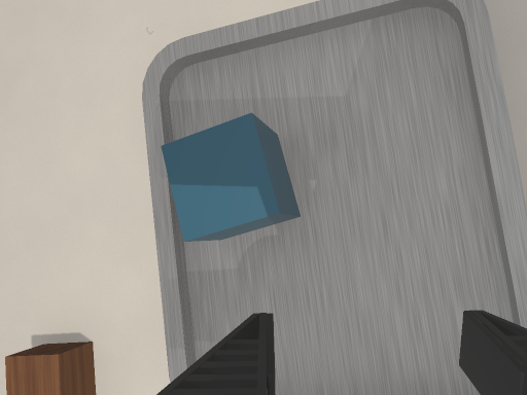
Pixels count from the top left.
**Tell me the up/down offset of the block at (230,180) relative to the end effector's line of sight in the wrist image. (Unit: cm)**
3.5 centimeters up.

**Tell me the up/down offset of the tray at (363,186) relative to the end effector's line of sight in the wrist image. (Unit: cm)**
3.0 centimeters up.

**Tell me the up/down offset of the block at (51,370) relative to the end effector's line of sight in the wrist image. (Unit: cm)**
3.4 centimeters down.

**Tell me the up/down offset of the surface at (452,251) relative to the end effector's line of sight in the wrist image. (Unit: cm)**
1.2 centimeters up.

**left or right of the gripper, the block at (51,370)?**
Left.

